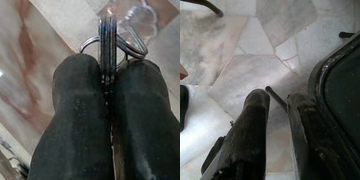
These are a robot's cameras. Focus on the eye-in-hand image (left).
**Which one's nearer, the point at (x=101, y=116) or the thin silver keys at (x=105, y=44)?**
The point at (x=101, y=116) is nearer.

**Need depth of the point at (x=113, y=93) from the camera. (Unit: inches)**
The depth is 4 in.

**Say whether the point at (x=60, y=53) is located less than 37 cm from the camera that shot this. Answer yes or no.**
yes

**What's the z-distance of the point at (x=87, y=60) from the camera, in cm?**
Somewhere near 10 cm.

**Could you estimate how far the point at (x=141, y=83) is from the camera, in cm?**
9 cm or so.

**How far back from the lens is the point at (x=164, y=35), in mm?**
The point at (x=164, y=35) sits about 114 mm away.

